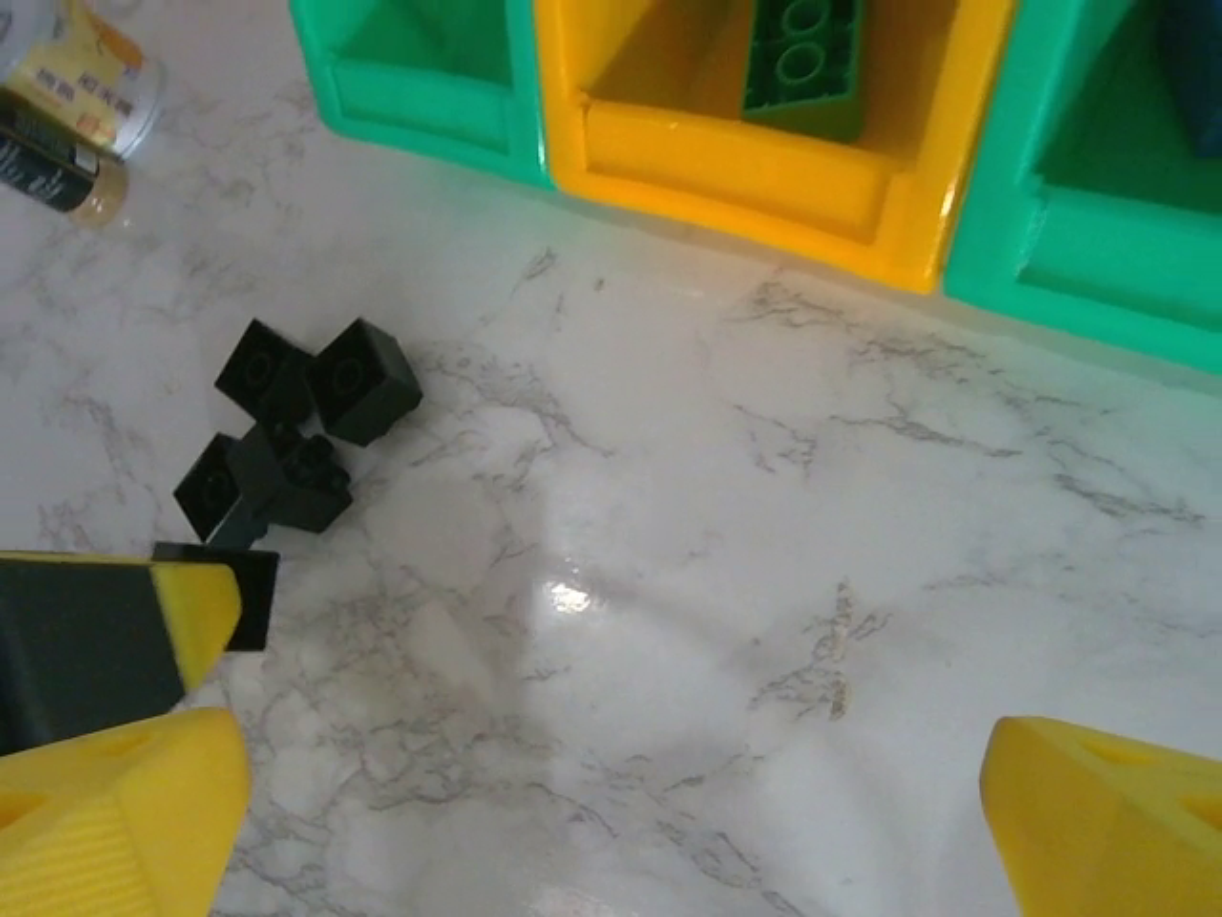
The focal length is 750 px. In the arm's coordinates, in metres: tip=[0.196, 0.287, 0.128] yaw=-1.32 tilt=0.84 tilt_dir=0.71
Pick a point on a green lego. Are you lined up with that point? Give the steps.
Green lego: pixel (812, 54)
Where the gripper would land, going straight down: (816, 728)
Offset right in the image ≈ 0.019 m
Offset up in the image ≈ 0.181 m
Image right, in the arm's axes = (cos(yaw), sin(yaw)) = (cos(-1.32), sin(-1.32)) = (0.248, -0.969)
Image up, in the arm's axes = (-sin(yaw), cos(yaw)) = (0.969, 0.248)
Move = offset right × image right + offset up × image up = 0.019 × (0.248, -0.969) + 0.181 × (0.969, 0.248) = (0.180, 0.026) m
New position = tip + move = (0.196, 0.287) + (0.180, 0.026) = (0.376, 0.313) m
Distance to move = √(0.180² + 0.026²) = 0.182 m
Lined up (within 0.02 m)? 0.182 ≥ 0.02, so no
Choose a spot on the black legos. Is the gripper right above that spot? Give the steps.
Black legos: pixel (291, 428)
Where the gripper would land, going straight down: (816, 728)
Offset right in the image ≈ -0.173 m
Offset up in the image ≈ 0.099 m
Image right, in the arm's axes = (cos(yaw), sin(yaw)) = (cos(-1.32), sin(-1.32)) = (0.248, -0.969)
Image up, in the arm's axes = (-sin(yaw), cos(yaw)) = (0.969, 0.248)
Move = offset right × image right + offset up × image up = -0.173 × (0.248, -0.969) + 0.099 × (0.969, 0.248) = (0.053, 0.192) m
New position = tip + move = (0.196, 0.287) + (0.053, 0.192) = (0.249, 0.479) m
Distance to move = √(0.053² + 0.192²) = 0.199 m
Lined up (within 0.02 m)? 0.199 ≥ 0.02, so no
